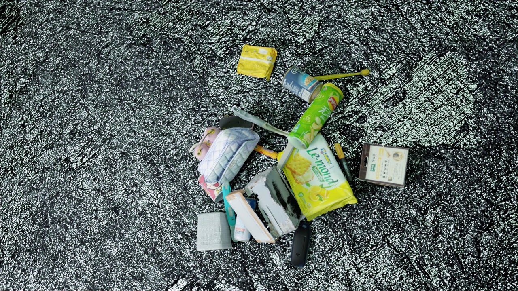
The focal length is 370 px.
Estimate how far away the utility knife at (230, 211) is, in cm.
117.3
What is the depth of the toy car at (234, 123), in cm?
124.2
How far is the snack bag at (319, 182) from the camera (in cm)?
111.4
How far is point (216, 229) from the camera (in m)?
1.130
